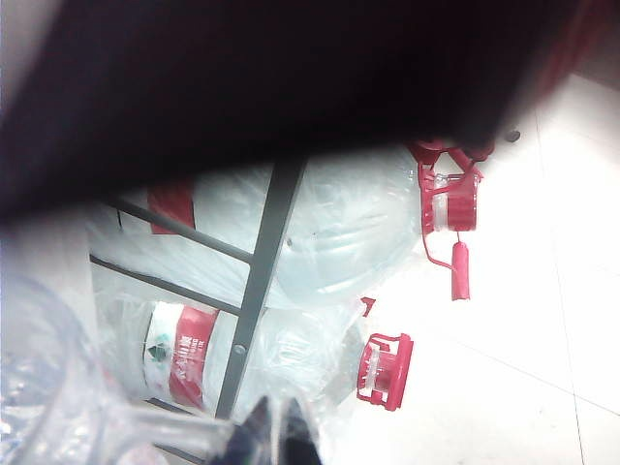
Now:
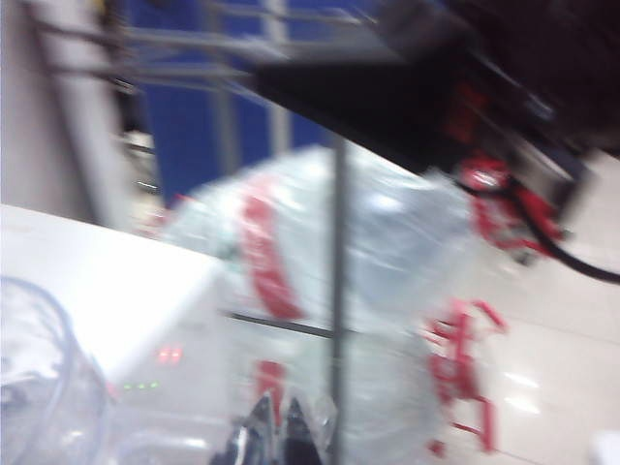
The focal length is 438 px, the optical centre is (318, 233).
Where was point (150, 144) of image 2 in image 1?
out of view
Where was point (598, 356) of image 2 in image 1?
[524, 249]
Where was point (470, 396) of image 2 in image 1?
[462, 222]
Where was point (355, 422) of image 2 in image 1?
[297, 232]
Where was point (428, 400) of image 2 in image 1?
[405, 220]
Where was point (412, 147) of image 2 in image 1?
moved
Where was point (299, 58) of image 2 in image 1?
moved
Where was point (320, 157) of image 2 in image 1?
out of view
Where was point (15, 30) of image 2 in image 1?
out of view
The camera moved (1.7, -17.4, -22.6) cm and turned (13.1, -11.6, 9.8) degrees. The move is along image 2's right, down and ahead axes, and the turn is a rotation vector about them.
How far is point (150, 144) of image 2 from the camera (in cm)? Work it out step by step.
In image 1: out of view, so can't triangulate
Depth ~ 209.9 cm
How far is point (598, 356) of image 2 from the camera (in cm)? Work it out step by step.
In image 1: (524, 249)
Lens distortion: small
With the camera's turn undone = (524, 249) rotated by (-13.1, 11.6, -9.8) degrees = (662, 311)
Shift in x = 662 - 598 = 64 px
Pixels from centre = 662 - 318 = 344 px
Depth = (focal length * move right - pixels from centre * move ahead) / shift = (438 * 1.7 - 344 * (-22.6)) / 64 = (744.6 - (-7774.4)) / 64 = 8519 / 64 = 133.1 cm
